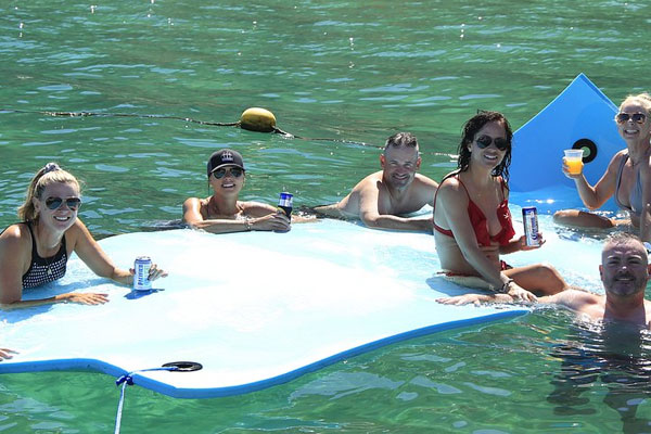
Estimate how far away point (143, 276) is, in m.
14.016
